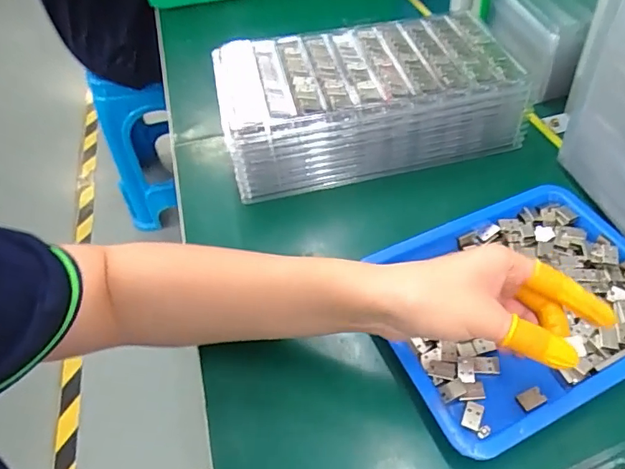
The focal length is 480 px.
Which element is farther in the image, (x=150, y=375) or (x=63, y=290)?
(x=150, y=375)

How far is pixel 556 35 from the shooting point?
49.3cm

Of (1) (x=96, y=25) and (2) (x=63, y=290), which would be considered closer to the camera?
(2) (x=63, y=290)

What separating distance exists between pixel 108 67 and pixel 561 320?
1218mm

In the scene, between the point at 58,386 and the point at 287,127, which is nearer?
the point at 287,127

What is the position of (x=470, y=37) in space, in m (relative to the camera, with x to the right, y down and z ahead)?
(0.173, -0.213, 0.507)

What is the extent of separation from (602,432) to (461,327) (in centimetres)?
13.4

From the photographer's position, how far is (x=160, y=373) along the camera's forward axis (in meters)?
1.000

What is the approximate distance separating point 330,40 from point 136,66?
81.8cm

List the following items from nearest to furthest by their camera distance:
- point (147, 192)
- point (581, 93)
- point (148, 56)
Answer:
point (581, 93) → point (148, 56) → point (147, 192)

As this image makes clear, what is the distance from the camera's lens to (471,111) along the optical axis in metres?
0.455

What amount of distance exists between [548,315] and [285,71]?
344 mm

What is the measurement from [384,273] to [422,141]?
0.769 feet

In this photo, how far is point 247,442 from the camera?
0.330 metres

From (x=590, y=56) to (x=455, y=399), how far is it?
1.060ft

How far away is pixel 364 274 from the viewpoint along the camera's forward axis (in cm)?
28.6

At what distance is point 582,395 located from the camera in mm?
283

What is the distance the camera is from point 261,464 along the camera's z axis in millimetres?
320

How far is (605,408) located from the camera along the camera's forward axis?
300 mm

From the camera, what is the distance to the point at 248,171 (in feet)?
1.538

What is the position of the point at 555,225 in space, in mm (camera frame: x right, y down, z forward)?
(213, -8, 395)

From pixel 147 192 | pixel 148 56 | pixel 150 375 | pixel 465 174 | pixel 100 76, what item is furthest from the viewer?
pixel 147 192

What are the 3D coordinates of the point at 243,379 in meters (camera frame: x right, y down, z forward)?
(-0.048, 0.106, 0.361)
